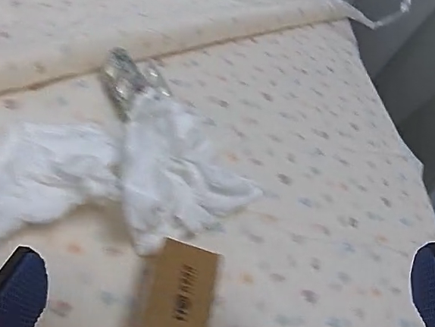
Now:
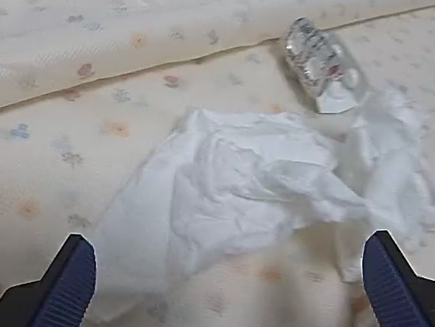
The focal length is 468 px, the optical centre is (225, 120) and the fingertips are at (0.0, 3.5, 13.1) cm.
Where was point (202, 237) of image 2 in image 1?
[11, 212]
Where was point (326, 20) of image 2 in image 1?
[149, 49]
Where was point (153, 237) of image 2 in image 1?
out of view
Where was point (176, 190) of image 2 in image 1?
out of view
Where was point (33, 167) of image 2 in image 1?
out of view
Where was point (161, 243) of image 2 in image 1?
out of view
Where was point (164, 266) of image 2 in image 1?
out of view
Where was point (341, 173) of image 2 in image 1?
[118, 164]
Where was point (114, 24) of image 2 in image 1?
out of view
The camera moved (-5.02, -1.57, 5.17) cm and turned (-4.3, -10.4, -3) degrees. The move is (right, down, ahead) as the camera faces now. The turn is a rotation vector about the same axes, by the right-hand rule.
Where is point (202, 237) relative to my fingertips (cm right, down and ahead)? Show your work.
Match in image 1: (11, 212)
Lens distortion: too large to triangulate
Estimated depth ~ 13.9 cm
Right of the camera = (x - centre x) * depth / focal length = (202 - 225) * 13.9 / 468 = -0.7 cm
Down from the camera = (y - centre y) * depth / focal length = (237 - 120) * 13.9 / 468 = 3.5 cm
From the fingertips = (right, down, depth) - fingertips = (-0.7, 3.5, 13.9) - (0.0, 3.5, 13.1) = (-0.7, 0.0, 0.8) cm
Would the fingertips close on that exact spot? maybe
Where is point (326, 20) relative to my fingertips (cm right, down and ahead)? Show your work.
Match in image 1: (149, 49)
Lens distortion: small
With the camera's turn undone = (149, 49) rotated by (4.3, 10.4, 3) degrees = (239, 12)
Parallax in x = 239 - 326 = -87 px
Pixels from centre = 239 - 225 = 14 px
Depth = (focal length * move right - pixels from centre * move ahead) / parallax = (468 * (-5.02) - 14 * 5.17) / (-87) = (-2349.36 - 72.38) / (-87) = -2421.74 / (-87) = 27.8 cm
Right of the camera ~ 6.2 cm
Down from the camera ~ -6.1 cm
From the fingertips = (right, down, depth) - fingertips = (6.2, -6.1, 27.8) - (0.0, 3.5, 13.1) = (6.2, -9.6, 14.7) cm
Would the fingertips close on that exact spot? no
